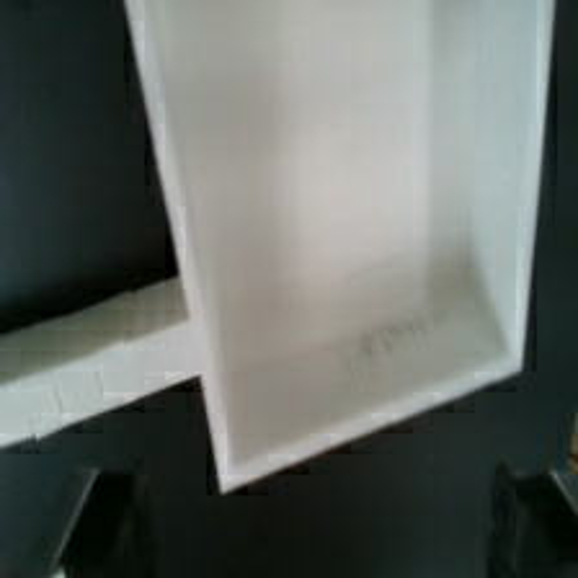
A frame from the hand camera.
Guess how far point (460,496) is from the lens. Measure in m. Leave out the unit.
0.333
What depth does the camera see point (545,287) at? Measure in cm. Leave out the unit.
28.9
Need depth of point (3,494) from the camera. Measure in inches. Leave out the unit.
9.6
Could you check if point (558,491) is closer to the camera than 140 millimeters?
yes
